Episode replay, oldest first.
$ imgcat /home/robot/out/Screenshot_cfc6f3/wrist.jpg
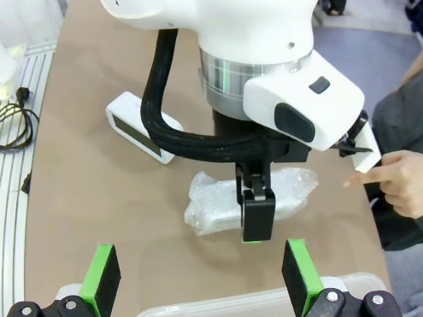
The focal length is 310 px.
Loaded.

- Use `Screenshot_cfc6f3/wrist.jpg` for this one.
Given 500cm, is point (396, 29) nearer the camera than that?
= yes
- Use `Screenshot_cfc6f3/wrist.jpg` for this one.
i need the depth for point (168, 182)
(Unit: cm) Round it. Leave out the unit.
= 51
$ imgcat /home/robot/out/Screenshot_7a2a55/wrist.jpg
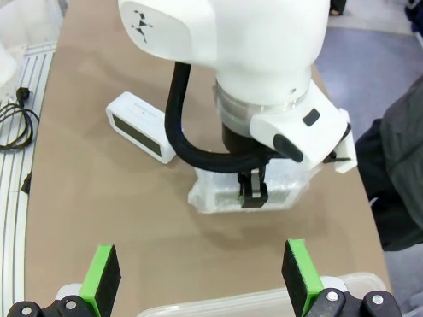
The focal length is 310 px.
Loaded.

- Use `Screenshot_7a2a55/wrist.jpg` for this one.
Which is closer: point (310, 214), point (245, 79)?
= point (245, 79)
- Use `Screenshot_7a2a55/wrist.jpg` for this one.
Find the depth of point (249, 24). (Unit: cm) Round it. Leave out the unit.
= 19
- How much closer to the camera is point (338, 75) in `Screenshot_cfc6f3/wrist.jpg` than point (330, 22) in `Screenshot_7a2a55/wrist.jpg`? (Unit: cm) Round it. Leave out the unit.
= 196
